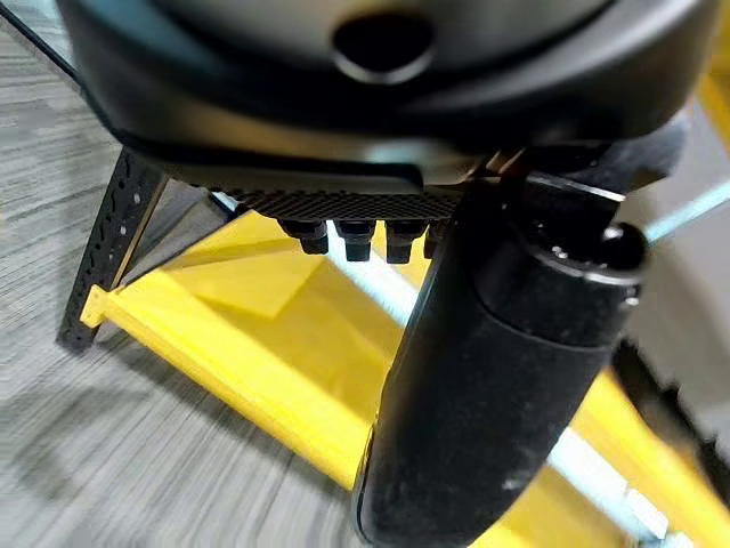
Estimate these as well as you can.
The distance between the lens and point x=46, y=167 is 0.673 m.
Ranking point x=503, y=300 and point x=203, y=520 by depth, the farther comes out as point x=203, y=520.
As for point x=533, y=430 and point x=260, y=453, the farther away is point x=260, y=453.
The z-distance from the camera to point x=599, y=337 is 0.063 m.
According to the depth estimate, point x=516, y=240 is 0.061 m from the camera.
